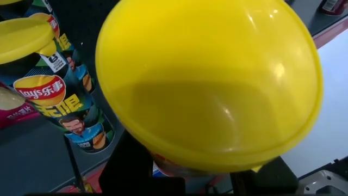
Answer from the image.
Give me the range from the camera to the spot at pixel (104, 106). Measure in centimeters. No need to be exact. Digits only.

36

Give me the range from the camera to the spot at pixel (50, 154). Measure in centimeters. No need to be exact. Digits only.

31

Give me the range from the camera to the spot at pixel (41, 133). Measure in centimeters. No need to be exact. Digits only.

34

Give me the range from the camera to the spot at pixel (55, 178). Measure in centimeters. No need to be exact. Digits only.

28

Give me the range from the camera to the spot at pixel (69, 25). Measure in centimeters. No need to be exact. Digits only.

41

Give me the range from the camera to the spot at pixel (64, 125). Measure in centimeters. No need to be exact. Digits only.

22

